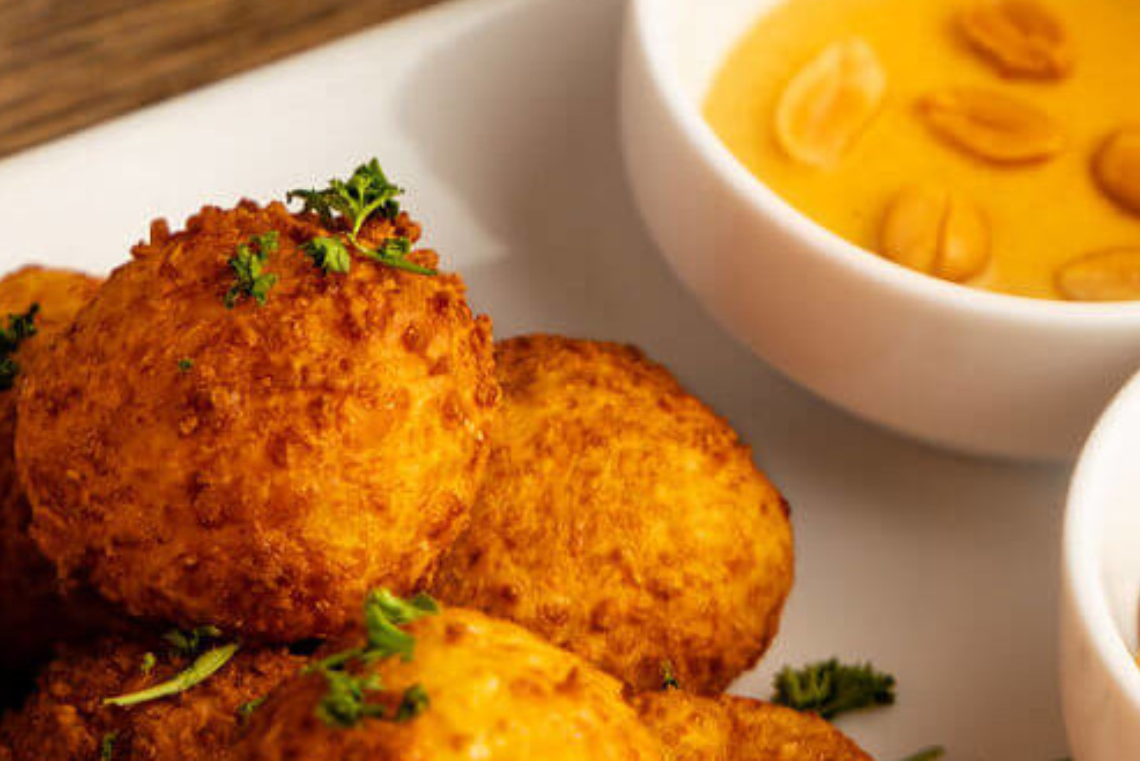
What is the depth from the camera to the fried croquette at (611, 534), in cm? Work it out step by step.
Edge pixels: (479, 481), (794, 573)
Physical size parallel to the image plane ≈ 3.1 cm
Size in pixels = √((794 − 479)² + (573 − 481)²) = 328 px
Focal length ≈ 6720 px
Distance = focal length × physical size / size in pixels = 6720 × 3.1 / 328 = 63.5 cm
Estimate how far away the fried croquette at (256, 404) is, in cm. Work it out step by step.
Edge pixels: (16, 404), (496, 404)
Physical size parallel to the image plane ≈ 4.4 cm
Size in pixels = 496 − 16 = 480 px
Distance = focal length × physical size / size in pixels = 6720 × 4.4 / 480 = 61.6 cm
